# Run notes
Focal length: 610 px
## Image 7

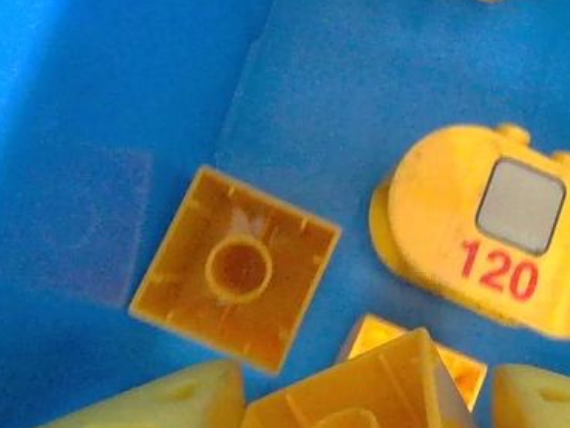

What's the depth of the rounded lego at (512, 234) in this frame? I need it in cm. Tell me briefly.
Maybe 13.2cm.
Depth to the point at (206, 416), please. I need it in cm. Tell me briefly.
It's roughly 7.7cm from the lens.
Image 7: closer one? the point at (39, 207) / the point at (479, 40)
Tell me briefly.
Going with the point at (39, 207).
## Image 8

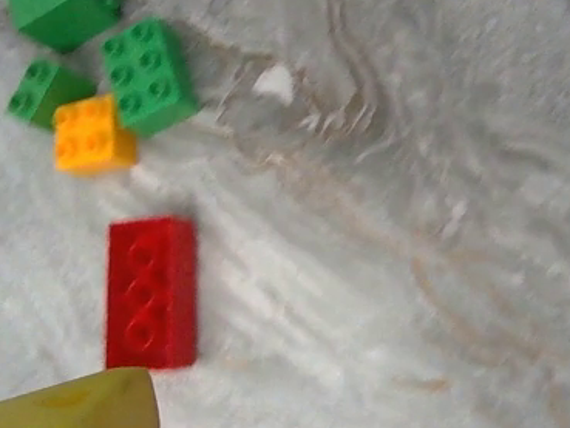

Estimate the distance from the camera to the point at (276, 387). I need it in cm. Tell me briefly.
I'd say 26.2cm.
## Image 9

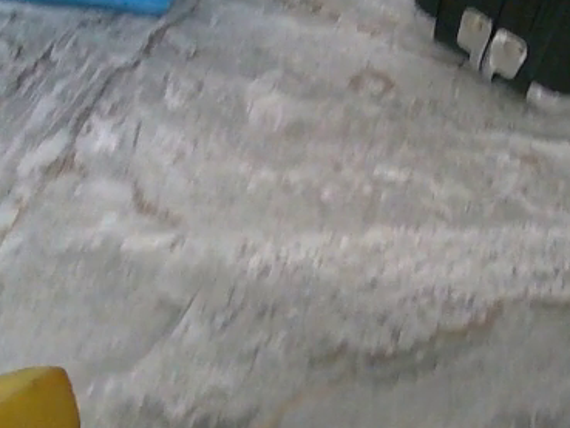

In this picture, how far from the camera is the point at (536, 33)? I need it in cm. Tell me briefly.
The point at (536, 33) sits about 15.6cm away.
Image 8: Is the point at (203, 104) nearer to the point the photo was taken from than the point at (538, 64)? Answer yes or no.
No.
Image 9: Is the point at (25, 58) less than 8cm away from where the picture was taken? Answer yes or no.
No.
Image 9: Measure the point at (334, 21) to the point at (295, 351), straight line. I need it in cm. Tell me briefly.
They're about 11.8cm apart.
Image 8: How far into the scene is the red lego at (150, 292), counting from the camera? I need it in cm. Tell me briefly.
About 26.9cm.
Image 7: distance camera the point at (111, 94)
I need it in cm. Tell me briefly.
Depth: 8.3cm.
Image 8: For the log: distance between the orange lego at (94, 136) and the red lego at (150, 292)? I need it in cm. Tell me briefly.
Best guess: 7.8cm.
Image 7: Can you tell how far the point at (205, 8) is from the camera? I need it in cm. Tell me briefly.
Approximately 11.2cm.
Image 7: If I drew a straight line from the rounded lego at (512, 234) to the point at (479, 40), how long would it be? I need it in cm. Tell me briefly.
Roughly 6.8cm in a straight line.
